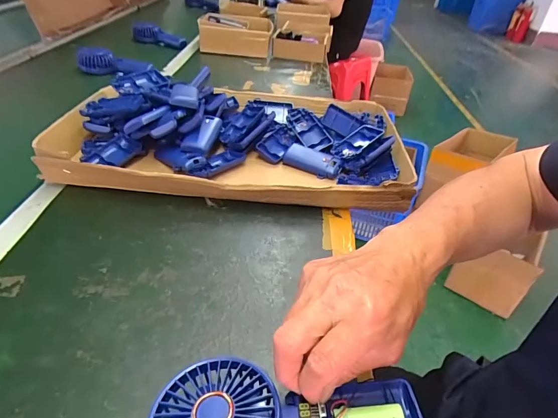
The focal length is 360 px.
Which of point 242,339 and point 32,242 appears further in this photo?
point 32,242

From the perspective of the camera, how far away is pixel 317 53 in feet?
3.67

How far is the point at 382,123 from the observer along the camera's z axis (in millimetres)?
659

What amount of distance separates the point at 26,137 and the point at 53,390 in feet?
2.08

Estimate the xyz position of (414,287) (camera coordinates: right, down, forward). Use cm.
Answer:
(9.9, 5.7, 26.2)

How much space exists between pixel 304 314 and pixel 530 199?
0.28m

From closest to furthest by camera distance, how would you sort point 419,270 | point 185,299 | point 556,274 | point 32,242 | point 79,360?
point 419,270, point 79,360, point 185,299, point 32,242, point 556,274

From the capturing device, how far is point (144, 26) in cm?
118.3

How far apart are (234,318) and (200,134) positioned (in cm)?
31.2

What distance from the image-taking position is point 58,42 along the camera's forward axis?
3.547 feet

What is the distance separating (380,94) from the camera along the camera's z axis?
8.322 ft

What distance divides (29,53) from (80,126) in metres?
0.58

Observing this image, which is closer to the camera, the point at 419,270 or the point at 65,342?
the point at 419,270

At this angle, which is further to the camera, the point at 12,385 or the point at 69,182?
the point at 69,182

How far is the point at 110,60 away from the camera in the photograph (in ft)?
3.00

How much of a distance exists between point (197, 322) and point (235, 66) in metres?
0.91

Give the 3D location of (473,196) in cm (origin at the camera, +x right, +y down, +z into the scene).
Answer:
(19.0, -1.2, 35.2)

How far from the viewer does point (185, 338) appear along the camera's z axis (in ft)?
1.11

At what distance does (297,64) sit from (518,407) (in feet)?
3.19

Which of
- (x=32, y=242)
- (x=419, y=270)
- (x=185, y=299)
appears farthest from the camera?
(x=32, y=242)

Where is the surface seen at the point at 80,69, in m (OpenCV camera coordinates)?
(-0.505, -0.354, 0.920)

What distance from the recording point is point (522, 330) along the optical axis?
1226 millimetres

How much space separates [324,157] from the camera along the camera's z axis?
1.881ft
